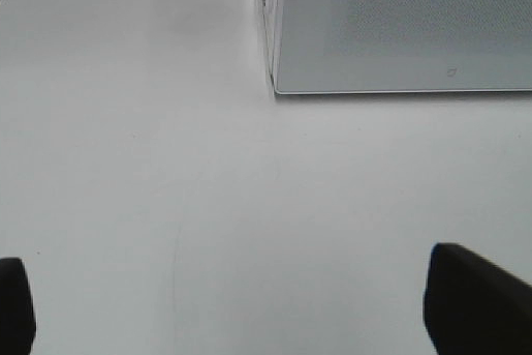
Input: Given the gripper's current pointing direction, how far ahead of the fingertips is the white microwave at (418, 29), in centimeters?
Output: 39.0 centimeters
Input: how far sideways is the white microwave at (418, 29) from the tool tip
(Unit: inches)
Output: right: 7.1 inches
